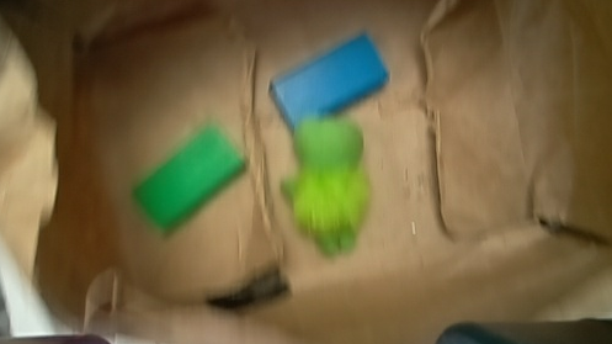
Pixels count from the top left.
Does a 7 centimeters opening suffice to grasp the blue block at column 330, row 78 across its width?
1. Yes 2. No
1. Yes
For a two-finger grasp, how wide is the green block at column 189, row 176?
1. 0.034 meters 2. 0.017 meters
1. 0.034 meters
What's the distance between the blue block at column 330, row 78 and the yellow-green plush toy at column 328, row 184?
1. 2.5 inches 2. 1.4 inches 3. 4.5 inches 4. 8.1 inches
1. 2.5 inches
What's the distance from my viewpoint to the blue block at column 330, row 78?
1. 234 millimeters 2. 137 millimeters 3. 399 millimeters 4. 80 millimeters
1. 234 millimeters
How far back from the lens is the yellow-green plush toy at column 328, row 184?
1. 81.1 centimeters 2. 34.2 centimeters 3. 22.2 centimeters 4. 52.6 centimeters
3. 22.2 centimeters
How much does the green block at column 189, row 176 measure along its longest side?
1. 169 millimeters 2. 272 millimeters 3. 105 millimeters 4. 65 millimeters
4. 65 millimeters
